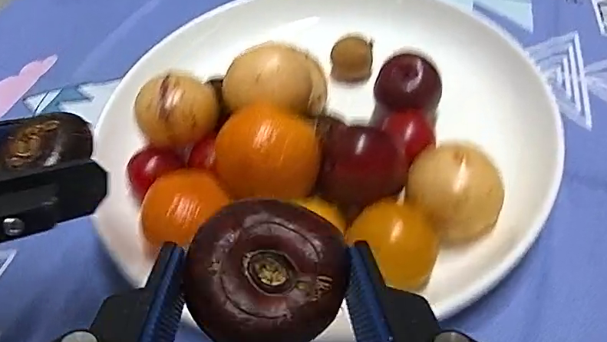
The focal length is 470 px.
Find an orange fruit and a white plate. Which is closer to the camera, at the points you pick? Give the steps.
Orange fruit: pixel (268, 154), depth ≈ 19.4 cm
White plate: pixel (498, 105), depth ≈ 24.7 cm
Depths: 19.4 < 24.7
Answer: orange fruit
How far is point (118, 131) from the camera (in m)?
0.274
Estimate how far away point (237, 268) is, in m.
0.109
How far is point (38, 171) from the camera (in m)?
0.126
